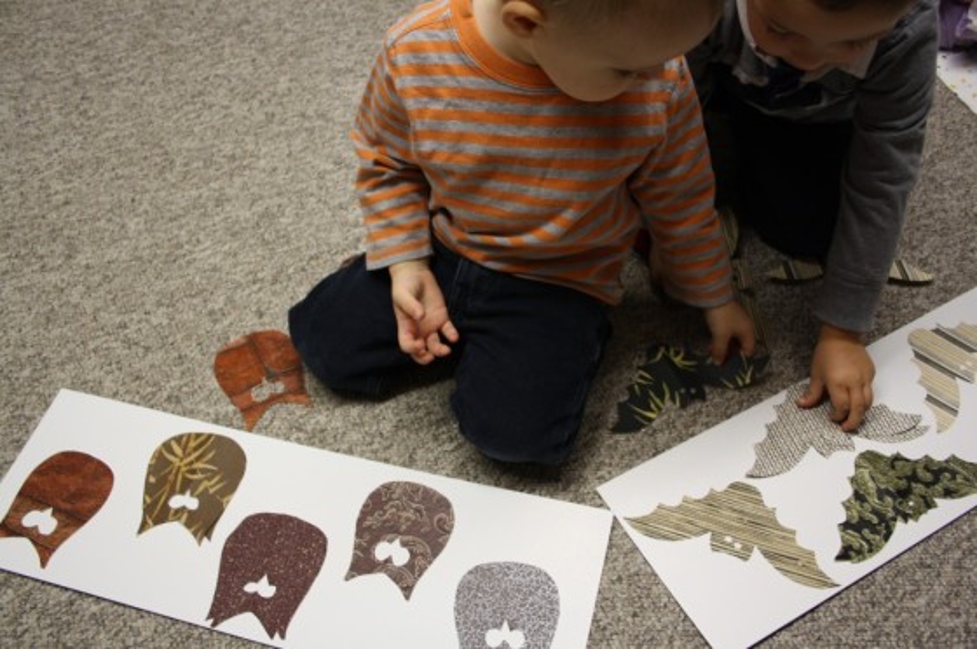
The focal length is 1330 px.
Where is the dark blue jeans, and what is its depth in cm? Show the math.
Pixel: (491, 355)
Edge pixels: (292, 309), (592, 379)
Span in the image = sqrt((592 - 292)^2 + (379 - 309)^2) = 308 px
Actual span: about 24.4 cm
Depth = focal length * actual span / span in the image = 1330 * 24.4 / 308 = 105.4 cm
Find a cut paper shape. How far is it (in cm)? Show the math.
Pixel: (737, 531)
Edge pixels: (627, 519), (836, 585)
Span in the image = sqrt((836 - 627)^2 + (585 - 519)^2) = 219 px
Actual span: about 17.0 cm
Depth = focal length * actual span / span in the image = 1330 * 17.0 / 219 = 103.2 cm
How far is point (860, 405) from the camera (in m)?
1.068
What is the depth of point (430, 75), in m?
0.944
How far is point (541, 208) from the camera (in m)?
0.966
